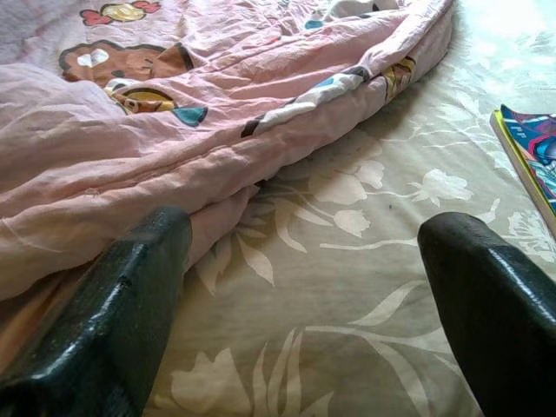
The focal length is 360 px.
- the surface at <317, 16> vs the surface at <437, 139> closest: surface at <437, 139>
- the surface at <410, 387> camera distance (centimeters): 23.7
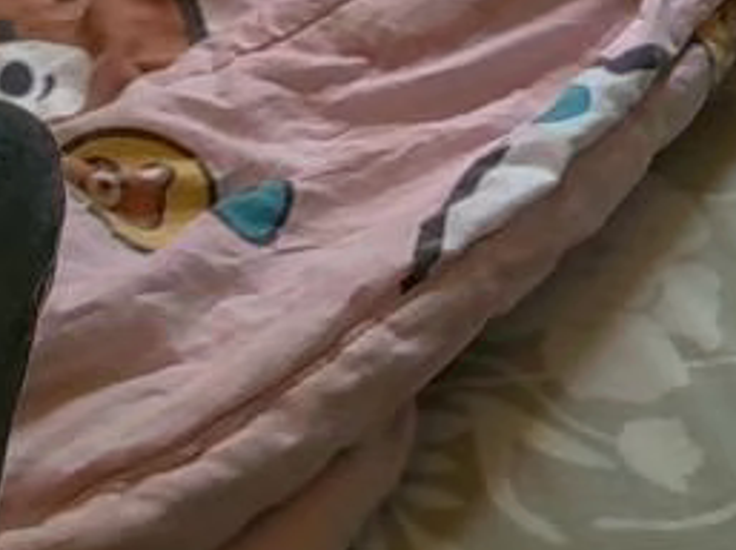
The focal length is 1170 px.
- the surface at <422, 305> vs the surface at <671, 310> closest: surface at <422, 305>
- the surface at <227, 190> camera distance (centimeters): 43.9
